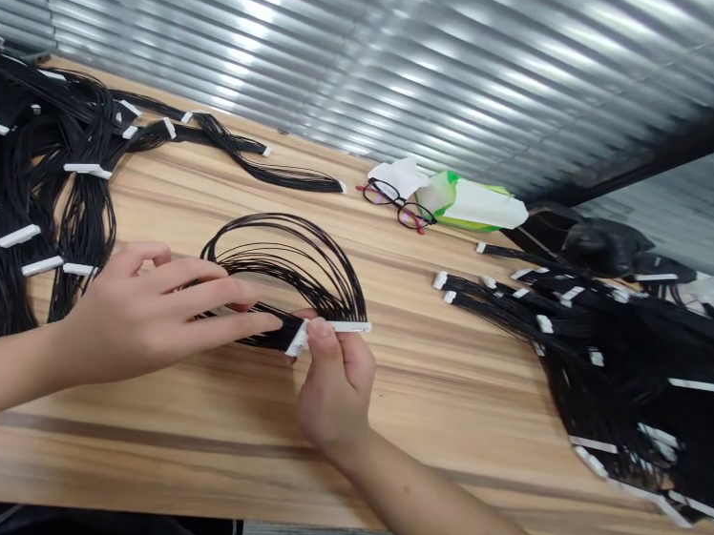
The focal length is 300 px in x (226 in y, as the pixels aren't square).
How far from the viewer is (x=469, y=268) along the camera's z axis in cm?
53.5

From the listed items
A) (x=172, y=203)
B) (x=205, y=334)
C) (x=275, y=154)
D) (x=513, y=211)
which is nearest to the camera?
(x=205, y=334)

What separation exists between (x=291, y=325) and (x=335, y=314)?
0.101ft

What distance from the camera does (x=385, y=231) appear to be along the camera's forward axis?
0.475 meters

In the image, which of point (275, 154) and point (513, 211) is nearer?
point (275, 154)

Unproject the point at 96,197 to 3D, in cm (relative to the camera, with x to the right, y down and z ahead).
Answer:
(-24.5, -9.1, 22.1)

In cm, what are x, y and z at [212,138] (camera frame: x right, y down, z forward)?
(-19.0, -23.8, 36.4)

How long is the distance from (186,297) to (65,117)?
32.9 cm

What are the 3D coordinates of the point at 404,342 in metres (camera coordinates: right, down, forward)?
(0.043, 0.108, 0.379)

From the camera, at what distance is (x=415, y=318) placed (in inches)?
15.93

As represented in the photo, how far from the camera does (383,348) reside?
35.8 centimetres

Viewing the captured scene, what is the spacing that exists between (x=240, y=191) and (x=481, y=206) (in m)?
0.392

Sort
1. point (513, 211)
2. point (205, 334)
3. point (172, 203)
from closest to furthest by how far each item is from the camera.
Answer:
point (205, 334), point (172, 203), point (513, 211)

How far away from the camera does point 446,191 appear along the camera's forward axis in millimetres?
528

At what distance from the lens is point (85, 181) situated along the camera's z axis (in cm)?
21.9

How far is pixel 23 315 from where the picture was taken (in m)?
0.150

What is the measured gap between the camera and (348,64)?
2.933 meters

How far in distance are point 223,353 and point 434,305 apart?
0.277 metres

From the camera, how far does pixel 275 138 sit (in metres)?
0.448

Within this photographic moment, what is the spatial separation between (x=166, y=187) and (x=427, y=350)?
38.2 centimetres

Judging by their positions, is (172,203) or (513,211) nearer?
(172,203)

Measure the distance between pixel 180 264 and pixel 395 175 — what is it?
44.7 cm
